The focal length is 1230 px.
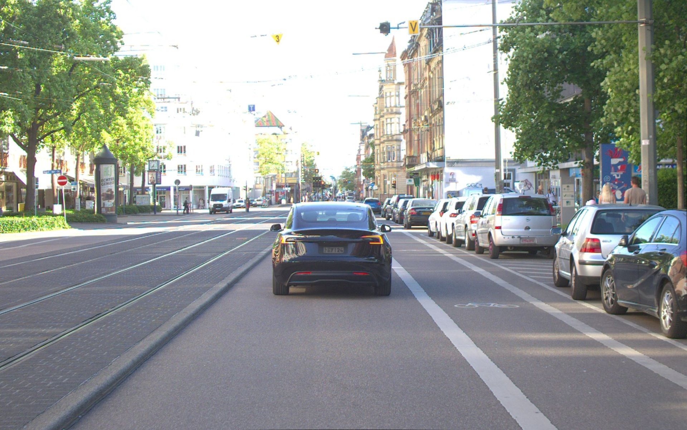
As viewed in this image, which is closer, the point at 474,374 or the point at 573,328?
the point at 474,374

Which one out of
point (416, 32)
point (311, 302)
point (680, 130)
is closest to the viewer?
point (311, 302)

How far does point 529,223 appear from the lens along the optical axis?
98.3ft

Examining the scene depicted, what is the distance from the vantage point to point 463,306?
1807 centimetres

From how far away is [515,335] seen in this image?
1425 centimetres

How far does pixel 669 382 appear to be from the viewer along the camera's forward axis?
1072 centimetres

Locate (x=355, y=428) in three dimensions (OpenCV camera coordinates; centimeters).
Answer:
(10, 150, 851)

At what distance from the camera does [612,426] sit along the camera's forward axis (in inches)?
335

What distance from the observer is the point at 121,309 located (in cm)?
1697

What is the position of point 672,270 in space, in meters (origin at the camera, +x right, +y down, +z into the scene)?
(3.61, 0.65, 13.36)

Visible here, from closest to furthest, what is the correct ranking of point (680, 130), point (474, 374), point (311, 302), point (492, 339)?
point (474, 374) < point (492, 339) < point (311, 302) < point (680, 130)

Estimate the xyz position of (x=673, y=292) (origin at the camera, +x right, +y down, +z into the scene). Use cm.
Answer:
(376, 92, 1388)

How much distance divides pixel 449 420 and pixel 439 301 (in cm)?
998

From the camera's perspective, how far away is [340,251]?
17.9 m

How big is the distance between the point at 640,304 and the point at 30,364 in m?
7.70

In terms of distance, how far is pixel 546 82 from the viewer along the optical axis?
4507cm

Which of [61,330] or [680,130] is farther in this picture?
[680,130]

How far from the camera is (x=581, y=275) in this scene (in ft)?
61.8

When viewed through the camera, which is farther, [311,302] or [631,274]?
[311,302]

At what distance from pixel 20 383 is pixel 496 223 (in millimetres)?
22546

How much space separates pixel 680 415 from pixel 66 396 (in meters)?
4.59

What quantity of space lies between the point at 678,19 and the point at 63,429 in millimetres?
26399

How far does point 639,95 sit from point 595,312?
18.4 m
